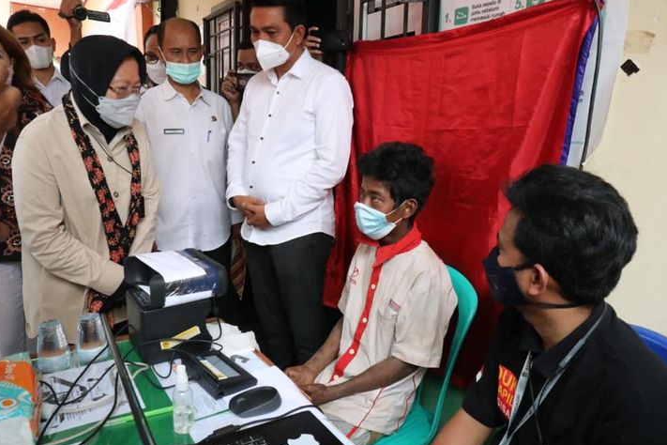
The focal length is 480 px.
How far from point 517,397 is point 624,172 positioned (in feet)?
2.40

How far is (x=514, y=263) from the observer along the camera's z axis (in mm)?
938

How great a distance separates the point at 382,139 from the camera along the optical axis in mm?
1986

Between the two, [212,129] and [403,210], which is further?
[212,129]

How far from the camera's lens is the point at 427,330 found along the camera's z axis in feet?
4.64

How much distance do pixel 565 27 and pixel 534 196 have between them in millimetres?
683

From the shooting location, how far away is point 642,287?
130 cm

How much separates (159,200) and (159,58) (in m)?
1.46

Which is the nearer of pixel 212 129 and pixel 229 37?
pixel 212 129

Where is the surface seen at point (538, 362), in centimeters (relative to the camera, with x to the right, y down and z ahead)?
(39, 27, 92)

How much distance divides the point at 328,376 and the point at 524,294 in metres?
0.84

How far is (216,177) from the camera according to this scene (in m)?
2.31

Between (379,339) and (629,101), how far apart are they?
3.20ft

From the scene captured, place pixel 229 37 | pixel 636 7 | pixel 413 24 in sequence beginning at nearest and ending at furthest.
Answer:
pixel 636 7 → pixel 413 24 → pixel 229 37

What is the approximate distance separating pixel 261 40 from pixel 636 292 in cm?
163

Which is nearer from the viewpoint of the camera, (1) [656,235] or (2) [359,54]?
(1) [656,235]

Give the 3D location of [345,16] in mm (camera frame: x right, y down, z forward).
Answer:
(55, -935, 2171)

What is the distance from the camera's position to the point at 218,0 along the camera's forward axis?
13.0 feet

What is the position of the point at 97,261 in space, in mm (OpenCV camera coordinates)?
(-783, 129, 1582)

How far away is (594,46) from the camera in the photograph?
1302 mm

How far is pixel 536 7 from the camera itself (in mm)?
1368

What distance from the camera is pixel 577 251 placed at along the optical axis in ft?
2.72

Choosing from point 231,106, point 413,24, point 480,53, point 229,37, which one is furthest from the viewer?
point 229,37
